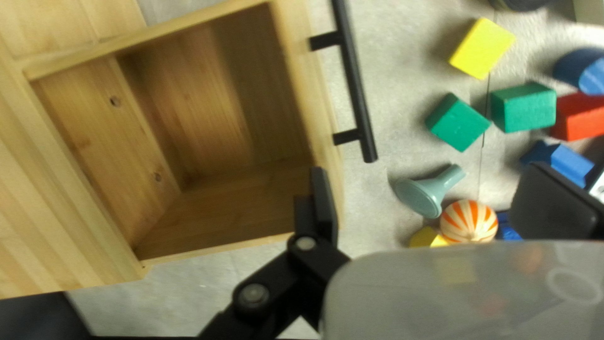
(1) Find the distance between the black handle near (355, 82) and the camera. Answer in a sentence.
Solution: The range from the camera to the black handle near (355, 82) is 0.251 metres.
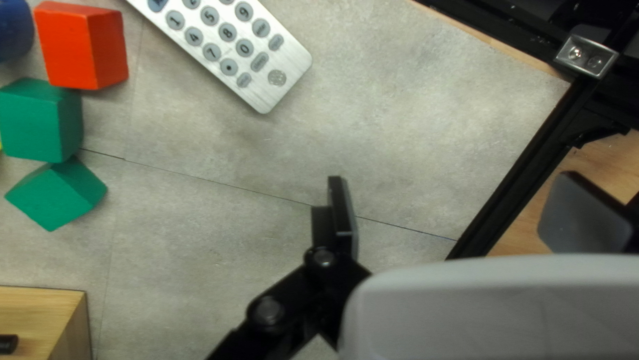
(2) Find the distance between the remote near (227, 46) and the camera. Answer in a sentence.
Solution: The range from the camera to the remote near (227, 46) is 0.205 metres.
